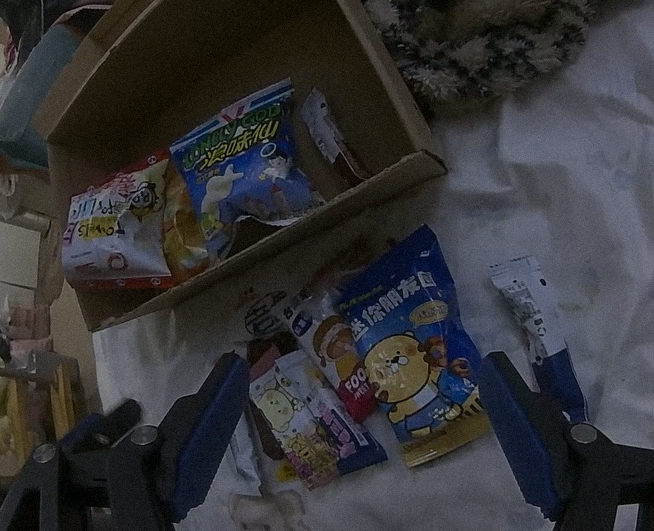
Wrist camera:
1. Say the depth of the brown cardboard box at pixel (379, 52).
160 millimetres.
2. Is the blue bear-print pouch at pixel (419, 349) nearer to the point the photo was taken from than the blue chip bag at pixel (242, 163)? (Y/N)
Y.
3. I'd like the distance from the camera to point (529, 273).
179 millimetres.
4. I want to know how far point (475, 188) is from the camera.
205 millimetres.
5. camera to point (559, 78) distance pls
182 millimetres.
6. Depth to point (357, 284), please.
222 millimetres.
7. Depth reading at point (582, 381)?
151 millimetres.
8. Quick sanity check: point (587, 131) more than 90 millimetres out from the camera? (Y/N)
Y.
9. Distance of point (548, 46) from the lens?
167 millimetres.
